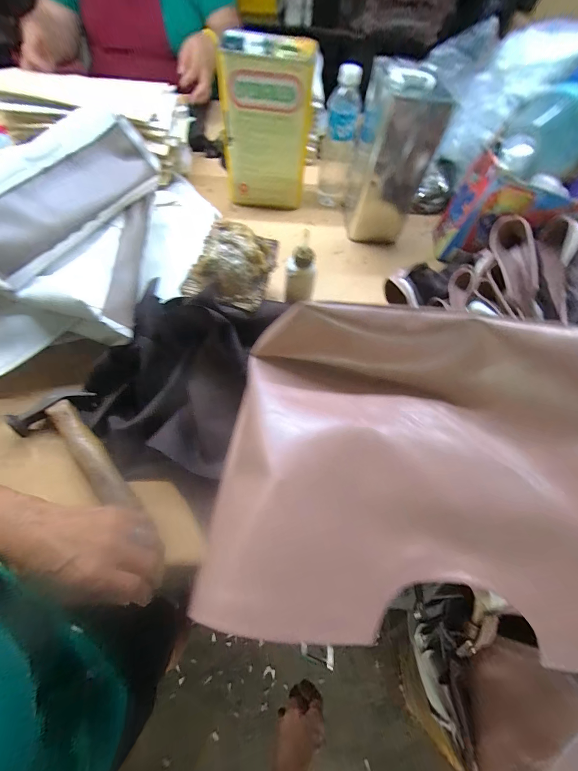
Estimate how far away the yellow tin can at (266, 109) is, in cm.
56.1
